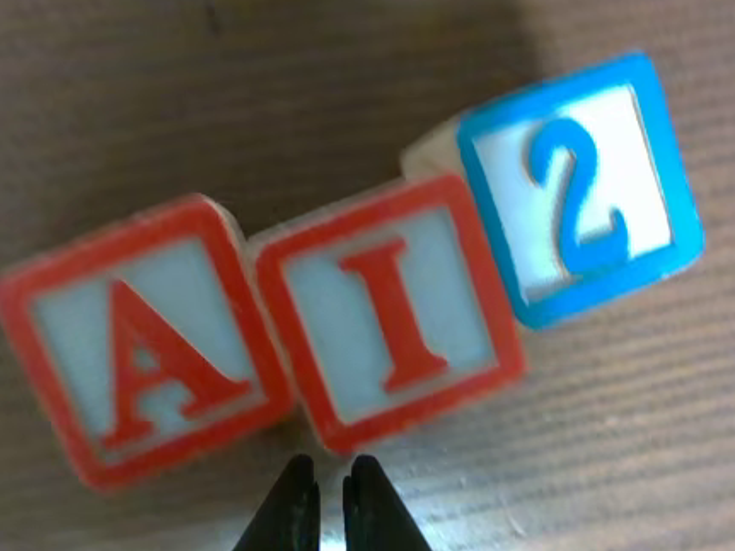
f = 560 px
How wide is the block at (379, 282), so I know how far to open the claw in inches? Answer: Roughly 1.2 inches.
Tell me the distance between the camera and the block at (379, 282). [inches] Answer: Roughly 2.8 inches.
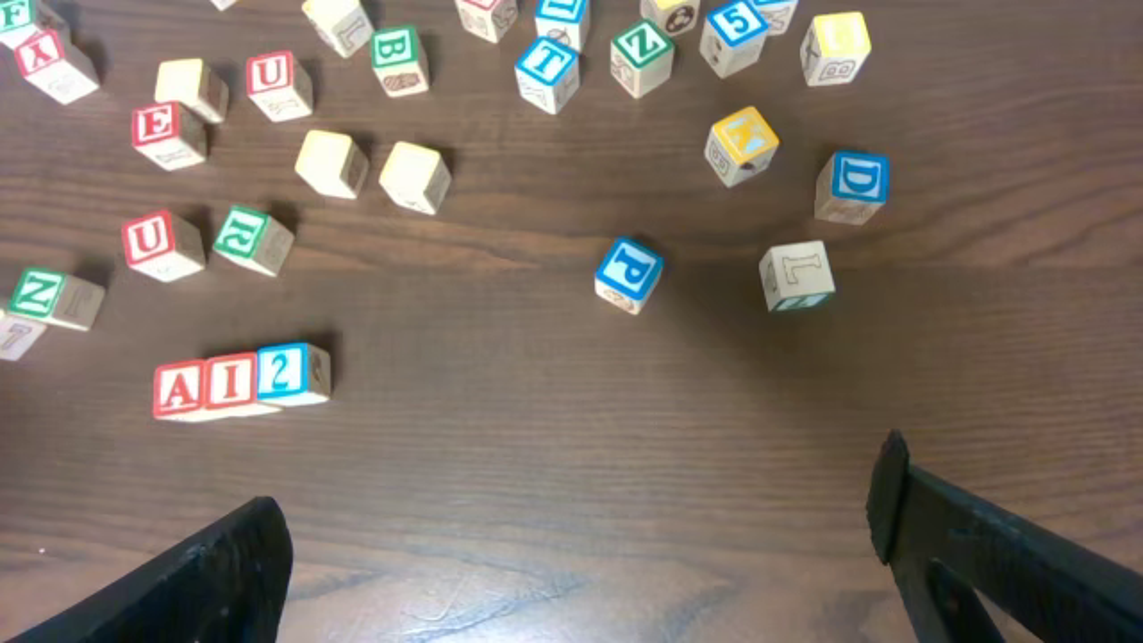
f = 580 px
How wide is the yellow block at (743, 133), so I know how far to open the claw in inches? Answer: Roughly 1.1 inches.
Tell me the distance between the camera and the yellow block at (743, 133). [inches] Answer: Roughly 13.5 inches.
